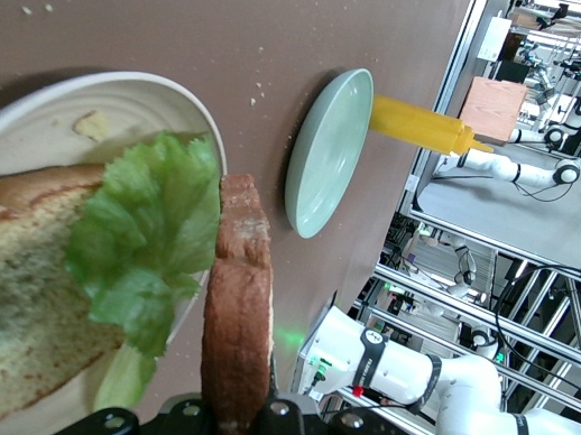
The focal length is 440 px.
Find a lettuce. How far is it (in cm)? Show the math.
Location: (144, 251)
Endpoints: (71, 231), (193, 295)
Span in the image = sqrt((193 - 71)^2 + (295 - 231)^2) = 138 px
True span ≈ 6.4 cm
Depth = focal length * true span / span in the image = 440 * 6.4 / 138 = 20.4 cm
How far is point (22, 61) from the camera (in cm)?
16.3
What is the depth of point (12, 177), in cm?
16.6
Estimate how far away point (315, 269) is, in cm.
73.6
